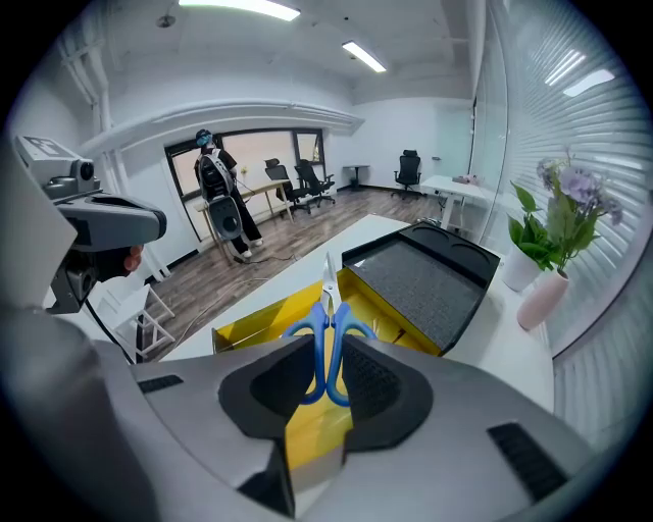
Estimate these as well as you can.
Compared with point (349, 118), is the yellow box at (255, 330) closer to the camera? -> Yes
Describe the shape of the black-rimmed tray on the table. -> Rectangular
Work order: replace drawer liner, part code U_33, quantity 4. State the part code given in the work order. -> U_33
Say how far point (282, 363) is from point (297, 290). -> Around 25 cm
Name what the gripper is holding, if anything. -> A pair of blue-handled scissors
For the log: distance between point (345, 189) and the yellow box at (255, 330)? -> Around 483 cm
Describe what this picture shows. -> A gripper holds blue-handled scissors near a yellow and black container on a white table, in a bright office with flowers, office chairs and a person standing in the background.
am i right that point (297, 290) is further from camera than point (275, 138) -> No
